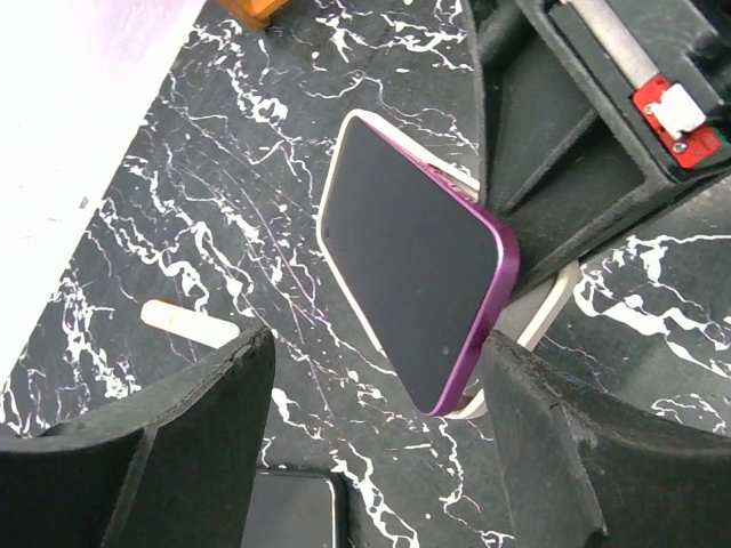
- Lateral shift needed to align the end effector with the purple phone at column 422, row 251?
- Right 1.6cm
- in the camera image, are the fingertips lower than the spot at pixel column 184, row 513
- No
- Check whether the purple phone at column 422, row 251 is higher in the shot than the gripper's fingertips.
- Yes
